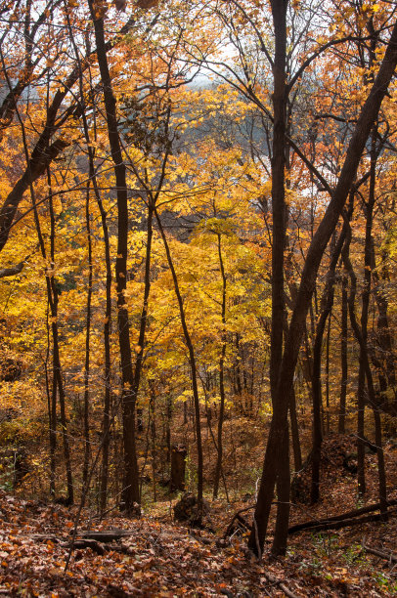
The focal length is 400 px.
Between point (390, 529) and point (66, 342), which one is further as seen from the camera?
point (66, 342)

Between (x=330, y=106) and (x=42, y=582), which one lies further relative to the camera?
(x=330, y=106)

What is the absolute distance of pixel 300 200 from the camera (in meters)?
11.3

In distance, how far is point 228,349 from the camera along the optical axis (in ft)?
40.5

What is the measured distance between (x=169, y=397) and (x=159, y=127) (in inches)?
407

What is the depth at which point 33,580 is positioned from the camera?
306 centimetres

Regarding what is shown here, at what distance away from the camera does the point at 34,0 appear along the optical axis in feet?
22.5

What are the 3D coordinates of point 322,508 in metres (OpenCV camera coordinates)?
(2.95, 5.00, 9.52)

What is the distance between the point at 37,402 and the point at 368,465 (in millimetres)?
9734

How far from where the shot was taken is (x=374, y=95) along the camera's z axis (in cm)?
475

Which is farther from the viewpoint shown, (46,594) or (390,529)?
(390,529)

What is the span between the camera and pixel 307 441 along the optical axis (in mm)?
15461

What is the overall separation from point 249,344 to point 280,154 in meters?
16.2

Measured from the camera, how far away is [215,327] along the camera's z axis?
11.4 metres

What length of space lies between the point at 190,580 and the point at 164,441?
1500 cm

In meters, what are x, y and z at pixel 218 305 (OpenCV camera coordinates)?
(0.63, 0.20, 12.49)

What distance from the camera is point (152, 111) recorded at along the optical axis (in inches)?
303

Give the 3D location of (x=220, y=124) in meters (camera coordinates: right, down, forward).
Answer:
(0.75, -5.93, 13.55)

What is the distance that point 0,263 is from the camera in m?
9.72

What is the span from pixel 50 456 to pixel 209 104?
27.5 feet

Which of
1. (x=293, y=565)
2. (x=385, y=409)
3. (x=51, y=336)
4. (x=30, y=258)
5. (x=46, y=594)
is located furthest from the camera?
(x=385, y=409)

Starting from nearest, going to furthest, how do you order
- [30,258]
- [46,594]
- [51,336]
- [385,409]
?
1. [46,594]
2. [30,258]
3. [51,336]
4. [385,409]

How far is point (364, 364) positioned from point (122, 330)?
4974 millimetres
